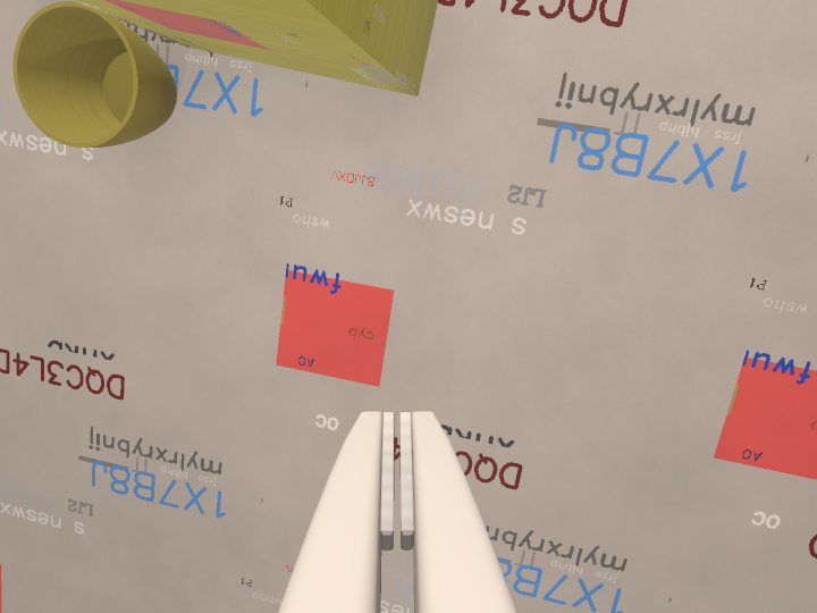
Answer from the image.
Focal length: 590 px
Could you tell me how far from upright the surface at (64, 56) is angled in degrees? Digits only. 12
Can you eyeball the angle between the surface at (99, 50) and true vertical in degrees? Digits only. 18
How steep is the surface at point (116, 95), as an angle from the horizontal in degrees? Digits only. 0
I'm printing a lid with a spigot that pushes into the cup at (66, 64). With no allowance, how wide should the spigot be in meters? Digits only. 0.06
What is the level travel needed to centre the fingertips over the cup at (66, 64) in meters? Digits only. 0.20
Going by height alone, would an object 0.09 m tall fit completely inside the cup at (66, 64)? no
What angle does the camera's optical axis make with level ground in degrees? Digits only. 74
